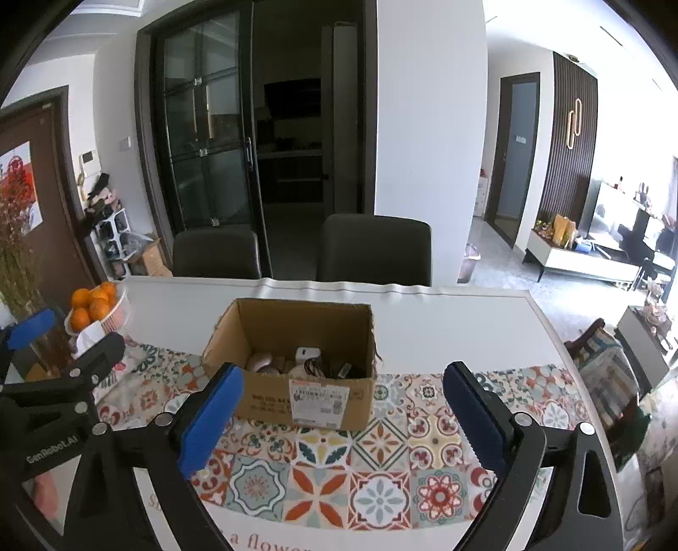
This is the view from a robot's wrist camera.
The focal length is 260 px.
the printed label at (320, 401) to the white plug-shaped block at (308, 354) straight line	13.9 cm
3D dist the point at (309, 206) to the point at (352, 387)	343.9 cm
the white plug-shaped block at (308, 354) or the printed label at (320, 401) nearer camera	The printed label
the point at (160, 235) vs the point at (352, 387) closest	The point at (352, 387)
